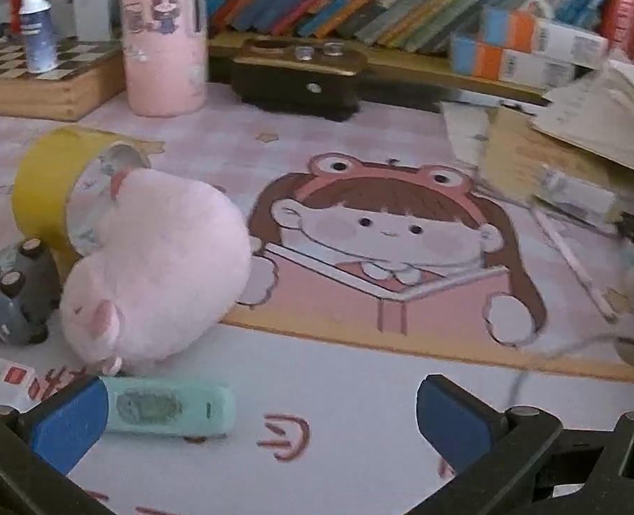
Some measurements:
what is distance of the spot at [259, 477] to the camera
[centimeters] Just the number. 21.3
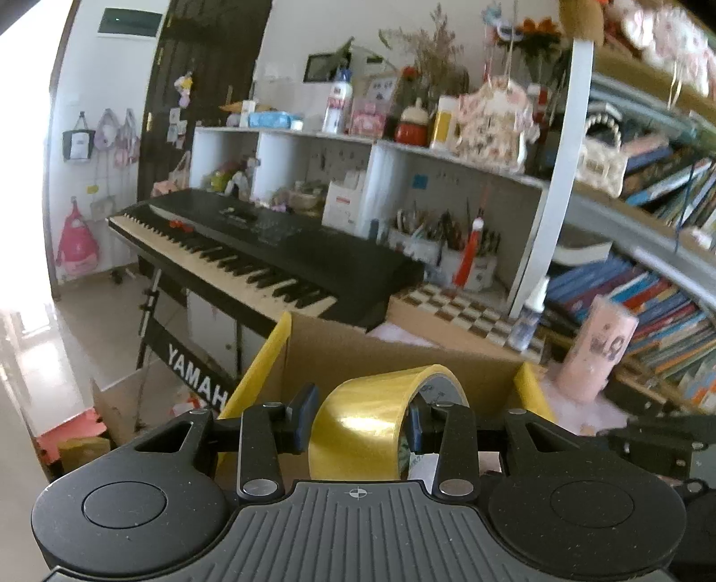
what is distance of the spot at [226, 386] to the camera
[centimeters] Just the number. 86.0
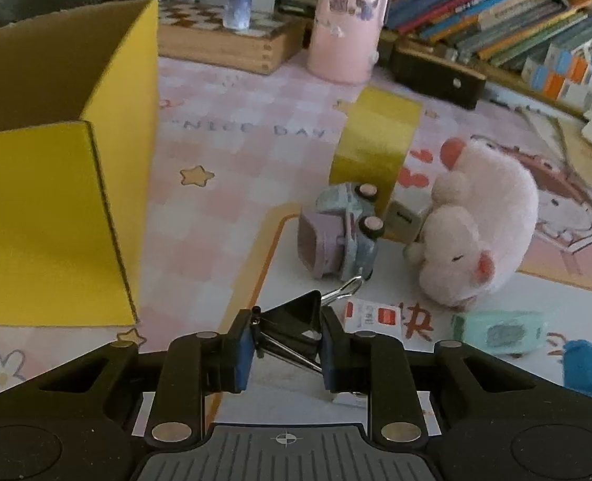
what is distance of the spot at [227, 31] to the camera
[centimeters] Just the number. 41.5
